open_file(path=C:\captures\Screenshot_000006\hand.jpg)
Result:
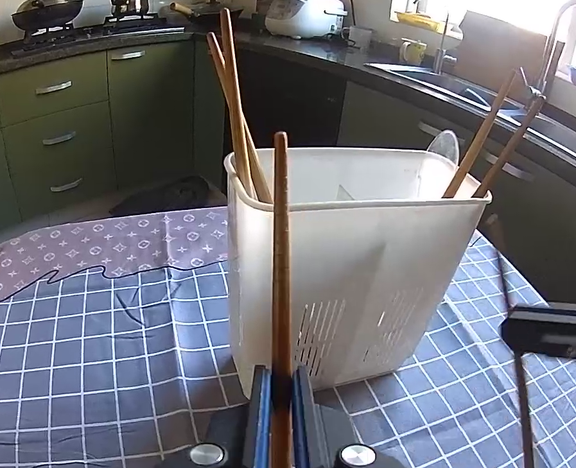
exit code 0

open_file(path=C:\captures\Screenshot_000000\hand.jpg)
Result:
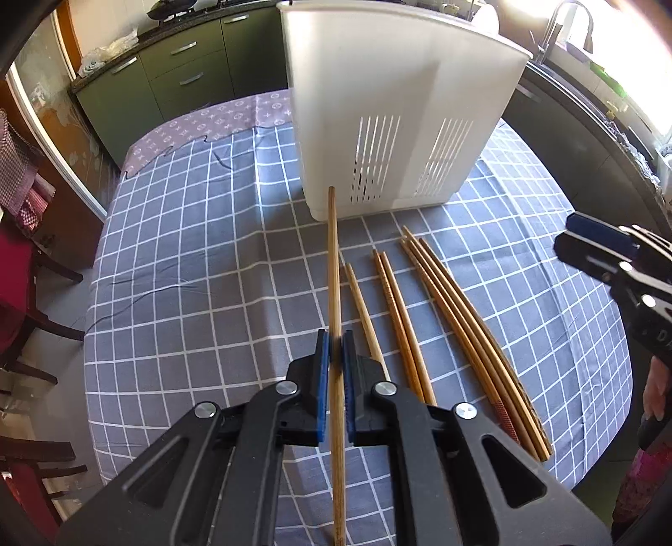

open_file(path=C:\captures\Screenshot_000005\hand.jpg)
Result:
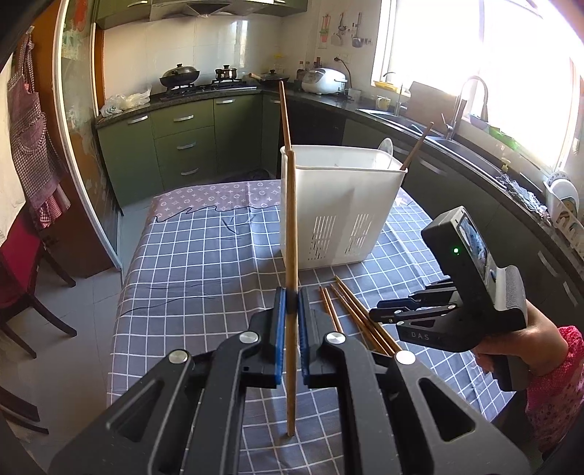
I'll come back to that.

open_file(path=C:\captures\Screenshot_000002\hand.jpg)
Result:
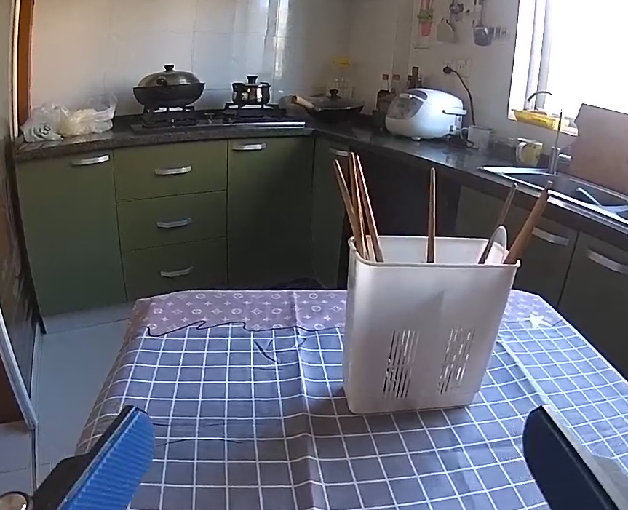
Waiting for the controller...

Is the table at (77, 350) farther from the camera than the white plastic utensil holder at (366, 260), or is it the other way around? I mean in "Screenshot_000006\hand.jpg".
The table
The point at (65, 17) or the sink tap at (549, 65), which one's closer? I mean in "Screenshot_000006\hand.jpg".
The sink tap at (549, 65)
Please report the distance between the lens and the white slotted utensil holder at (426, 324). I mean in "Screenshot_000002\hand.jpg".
36.7 cm
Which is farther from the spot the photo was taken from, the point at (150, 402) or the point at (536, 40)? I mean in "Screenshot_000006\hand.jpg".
The point at (536, 40)
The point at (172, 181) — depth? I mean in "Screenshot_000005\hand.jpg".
156.6 cm
